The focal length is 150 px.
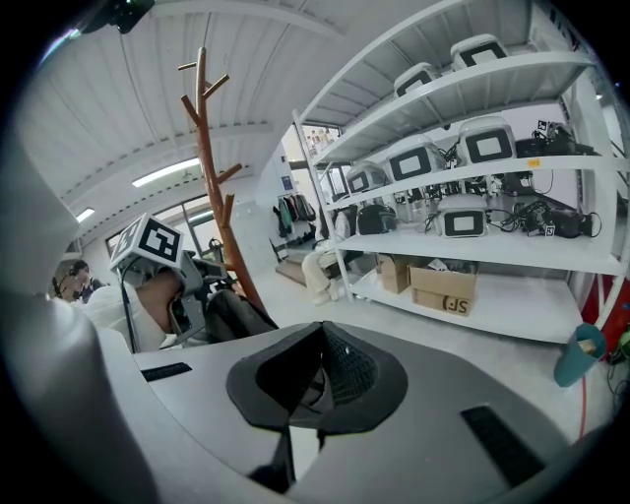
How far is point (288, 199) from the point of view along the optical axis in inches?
147.22

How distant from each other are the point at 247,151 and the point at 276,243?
7.713ft

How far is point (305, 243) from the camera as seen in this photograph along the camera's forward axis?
147.66 inches

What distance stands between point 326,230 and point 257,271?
243.3 cm

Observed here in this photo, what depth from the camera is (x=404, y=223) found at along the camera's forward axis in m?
1.185

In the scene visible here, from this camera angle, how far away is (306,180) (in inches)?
179.60

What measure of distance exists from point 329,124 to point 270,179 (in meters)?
3.104

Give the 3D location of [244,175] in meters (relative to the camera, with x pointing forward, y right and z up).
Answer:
(3.358, -2.034, 1.945)

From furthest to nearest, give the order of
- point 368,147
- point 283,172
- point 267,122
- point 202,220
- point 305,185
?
point 305,185
point 283,172
point 202,220
point 267,122
point 368,147

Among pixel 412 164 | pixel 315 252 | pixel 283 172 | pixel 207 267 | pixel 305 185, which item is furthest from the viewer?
pixel 305 185

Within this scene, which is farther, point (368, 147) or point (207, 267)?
point (368, 147)

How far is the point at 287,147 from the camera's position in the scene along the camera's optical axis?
413.3 cm

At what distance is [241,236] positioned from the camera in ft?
10.288

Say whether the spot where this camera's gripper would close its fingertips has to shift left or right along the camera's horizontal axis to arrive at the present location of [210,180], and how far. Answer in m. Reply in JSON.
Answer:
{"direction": "left", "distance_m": 0.239}

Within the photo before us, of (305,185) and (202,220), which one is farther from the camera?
(305,185)

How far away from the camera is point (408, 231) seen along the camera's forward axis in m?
0.995

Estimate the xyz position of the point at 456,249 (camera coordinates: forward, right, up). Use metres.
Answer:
(0.574, 0.642, 0.005)

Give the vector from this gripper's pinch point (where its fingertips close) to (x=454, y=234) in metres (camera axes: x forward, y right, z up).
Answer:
(0.546, 0.723, 0.139)

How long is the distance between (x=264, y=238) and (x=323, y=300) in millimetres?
2519

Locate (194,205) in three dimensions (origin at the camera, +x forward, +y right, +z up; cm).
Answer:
(290.5, -316.9, 111.8)

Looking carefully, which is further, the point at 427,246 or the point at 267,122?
the point at 267,122

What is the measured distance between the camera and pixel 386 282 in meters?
1.082

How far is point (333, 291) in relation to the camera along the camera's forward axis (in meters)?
1.477

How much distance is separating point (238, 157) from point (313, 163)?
278.6 centimetres

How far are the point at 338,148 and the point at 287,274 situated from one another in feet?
6.915

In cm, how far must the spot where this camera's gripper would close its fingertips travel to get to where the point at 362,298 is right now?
142.4

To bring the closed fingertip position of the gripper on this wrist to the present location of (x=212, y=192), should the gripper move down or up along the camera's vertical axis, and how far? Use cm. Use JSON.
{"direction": "up", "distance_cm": 17.9}
